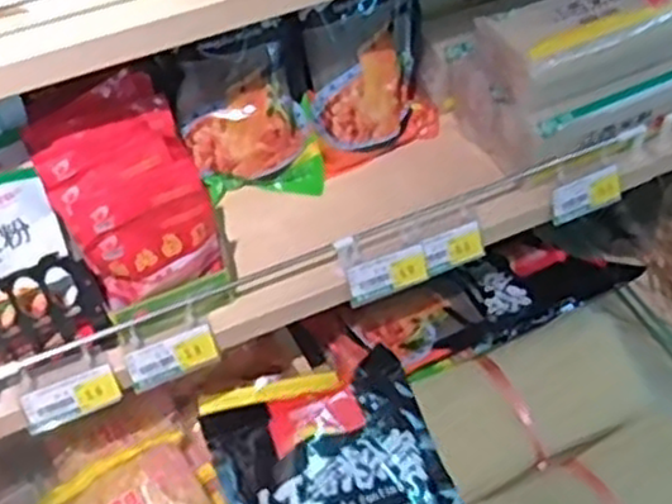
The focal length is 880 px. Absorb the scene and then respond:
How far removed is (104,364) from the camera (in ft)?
2.485

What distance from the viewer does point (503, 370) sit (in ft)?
3.023

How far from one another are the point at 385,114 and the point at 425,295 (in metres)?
0.219

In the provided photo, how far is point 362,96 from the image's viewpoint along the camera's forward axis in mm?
872

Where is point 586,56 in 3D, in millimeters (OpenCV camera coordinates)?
(235, -184, 830)

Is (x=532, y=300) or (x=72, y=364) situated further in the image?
(x=532, y=300)

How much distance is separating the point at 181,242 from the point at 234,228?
0.151m

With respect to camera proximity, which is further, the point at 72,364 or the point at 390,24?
the point at 390,24

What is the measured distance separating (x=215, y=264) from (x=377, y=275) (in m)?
0.154

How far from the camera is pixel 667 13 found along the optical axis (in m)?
0.864

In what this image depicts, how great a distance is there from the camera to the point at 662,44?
0.872m

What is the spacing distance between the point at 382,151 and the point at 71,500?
467mm

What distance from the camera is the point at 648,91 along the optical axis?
0.874m

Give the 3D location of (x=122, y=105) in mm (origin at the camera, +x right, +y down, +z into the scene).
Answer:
(-191, -131, 779)

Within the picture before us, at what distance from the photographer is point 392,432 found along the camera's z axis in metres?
0.587

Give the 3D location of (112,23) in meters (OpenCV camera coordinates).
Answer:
(-0.176, -0.179, 0.684)

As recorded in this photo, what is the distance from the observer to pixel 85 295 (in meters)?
0.732

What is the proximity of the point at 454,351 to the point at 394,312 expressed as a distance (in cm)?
8.1

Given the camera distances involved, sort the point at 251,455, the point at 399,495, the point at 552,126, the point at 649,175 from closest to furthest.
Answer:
the point at 399,495
the point at 251,455
the point at 552,126
the point at 649,175

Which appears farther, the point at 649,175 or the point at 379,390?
the point at 649,175

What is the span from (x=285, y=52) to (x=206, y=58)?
7.6 centimetres

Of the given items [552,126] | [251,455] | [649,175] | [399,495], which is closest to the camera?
[399,495]

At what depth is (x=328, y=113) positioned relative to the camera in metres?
0.875
